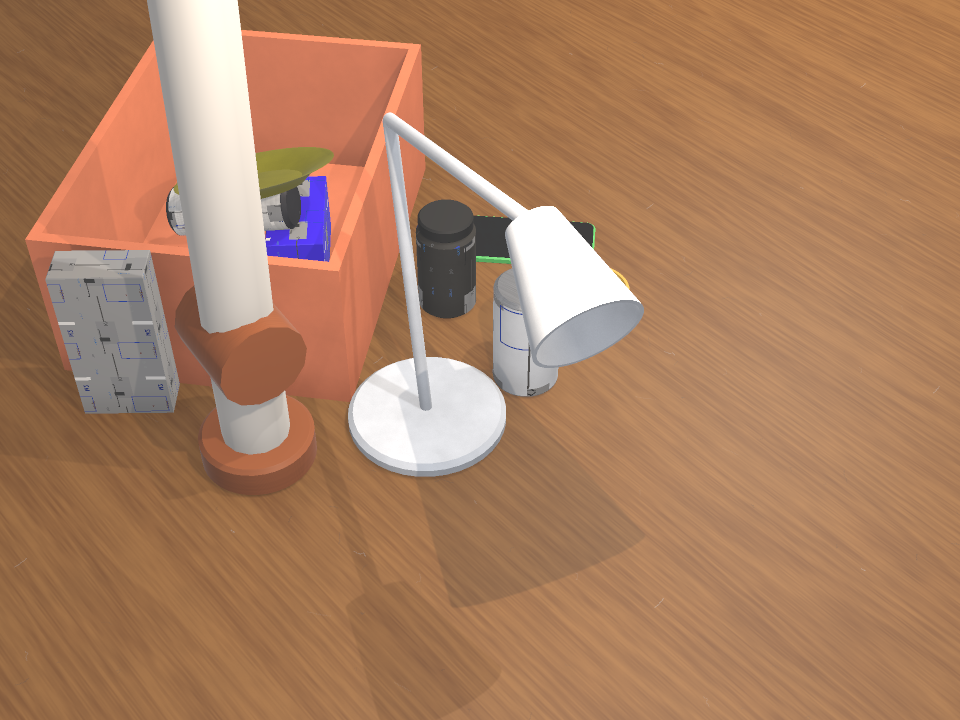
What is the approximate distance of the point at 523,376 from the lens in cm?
130.5

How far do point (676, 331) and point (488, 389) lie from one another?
0.225 m

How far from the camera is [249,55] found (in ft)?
5.000

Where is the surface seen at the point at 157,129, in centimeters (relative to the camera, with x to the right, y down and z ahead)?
(-36.6, -26.2, 150.9)

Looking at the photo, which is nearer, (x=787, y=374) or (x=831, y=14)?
(x=787, y=374)

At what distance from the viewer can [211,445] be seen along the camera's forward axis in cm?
123.6

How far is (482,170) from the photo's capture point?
1607mm

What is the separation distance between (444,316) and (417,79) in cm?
28.6

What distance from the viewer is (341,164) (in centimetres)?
161.1

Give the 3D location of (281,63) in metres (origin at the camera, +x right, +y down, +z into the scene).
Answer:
(-0.228, -0.340, 1.525)

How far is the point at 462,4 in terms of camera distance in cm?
189.7

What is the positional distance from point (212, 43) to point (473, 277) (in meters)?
0.504

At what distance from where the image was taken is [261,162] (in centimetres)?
141.2

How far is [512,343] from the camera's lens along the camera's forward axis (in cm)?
127.9

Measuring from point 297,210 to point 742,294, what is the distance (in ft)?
1.597

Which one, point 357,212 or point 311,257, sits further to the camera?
point 311,257

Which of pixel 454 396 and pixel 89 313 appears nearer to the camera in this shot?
pixel 89 313
